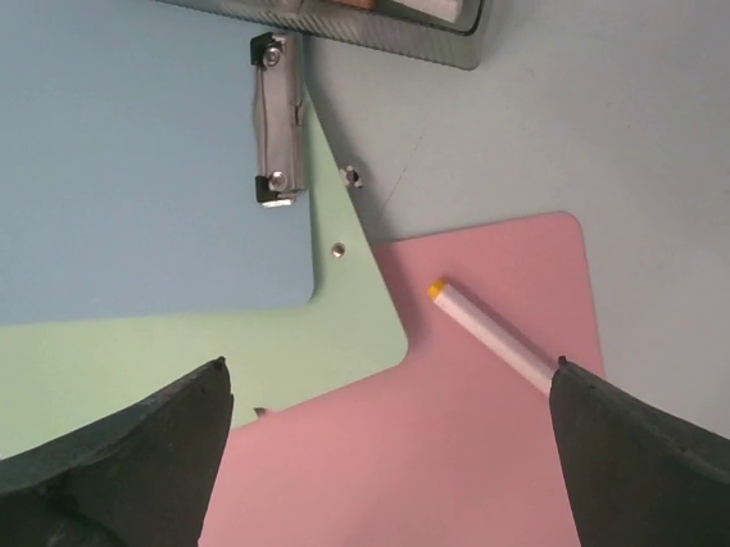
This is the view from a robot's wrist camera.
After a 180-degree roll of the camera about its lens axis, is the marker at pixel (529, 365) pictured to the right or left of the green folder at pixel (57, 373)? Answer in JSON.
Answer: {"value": "left"}
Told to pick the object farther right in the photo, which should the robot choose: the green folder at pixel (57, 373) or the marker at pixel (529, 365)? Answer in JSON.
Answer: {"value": "the marker"}
